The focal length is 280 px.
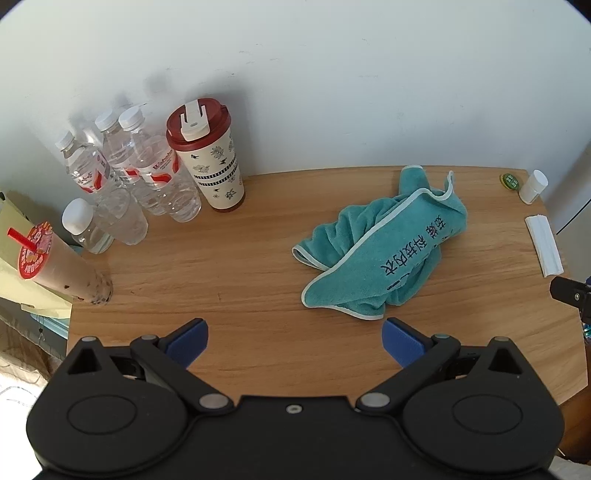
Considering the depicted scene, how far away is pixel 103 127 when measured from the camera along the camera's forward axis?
0.28 metres

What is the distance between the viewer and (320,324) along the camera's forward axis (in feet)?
1.16

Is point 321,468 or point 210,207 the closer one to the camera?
point 321,468

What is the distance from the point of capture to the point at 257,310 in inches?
14.38

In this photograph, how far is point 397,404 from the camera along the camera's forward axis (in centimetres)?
5.5

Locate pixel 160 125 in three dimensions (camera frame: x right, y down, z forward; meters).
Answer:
(-0.190, -0.174, 0.332)

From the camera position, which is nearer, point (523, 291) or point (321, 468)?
point (321, 468)

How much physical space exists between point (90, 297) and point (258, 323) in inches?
10.60

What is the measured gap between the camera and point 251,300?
1.220ft

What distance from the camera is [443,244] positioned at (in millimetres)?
385

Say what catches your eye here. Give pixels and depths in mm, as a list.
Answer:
- wall stand bottles (138, 180): 345 mm
- tumbler (211, 159): 324 mm
- towel (384, 251): 326 mm
- cup (59, 266): 261 mm
- table (229, 281): 386 mm

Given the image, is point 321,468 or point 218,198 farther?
point 218,198

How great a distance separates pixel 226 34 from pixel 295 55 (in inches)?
3.42

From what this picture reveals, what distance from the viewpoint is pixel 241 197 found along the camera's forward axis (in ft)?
1.41

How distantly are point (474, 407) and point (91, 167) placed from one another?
1.571 ft

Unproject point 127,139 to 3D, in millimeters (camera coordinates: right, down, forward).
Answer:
(-217, -142, 292)

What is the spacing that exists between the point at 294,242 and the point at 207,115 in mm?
215

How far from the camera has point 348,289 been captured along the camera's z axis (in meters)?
0.34
